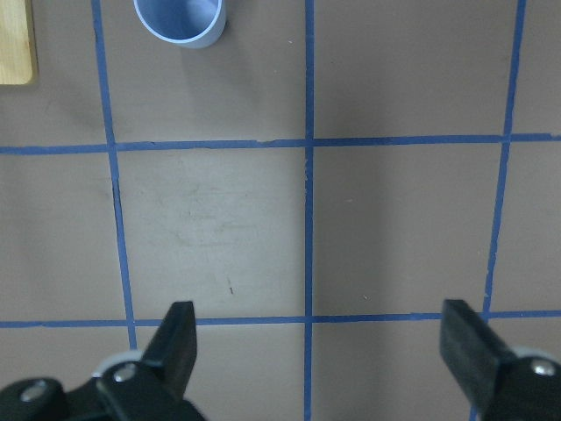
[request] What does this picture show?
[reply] It shows a robot gripper's view of a grey surface marked with a blue grid, with a light blue cup-like container and part of a pale yellow object near the top.
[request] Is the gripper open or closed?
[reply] The gripper is open, with its two fingers spread wide apart.
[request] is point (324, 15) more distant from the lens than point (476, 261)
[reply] no
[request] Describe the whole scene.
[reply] A greyish surface is divided into sections by blue lines, seen from above. A light blue, cup-like container sits near the top edge, and part of a pale yellow, wood-like object shows in the top left corner. Two black gripper fingers reach in from the bottom left and bottom right.
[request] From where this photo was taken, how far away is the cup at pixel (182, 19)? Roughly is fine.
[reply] 46 centimeters
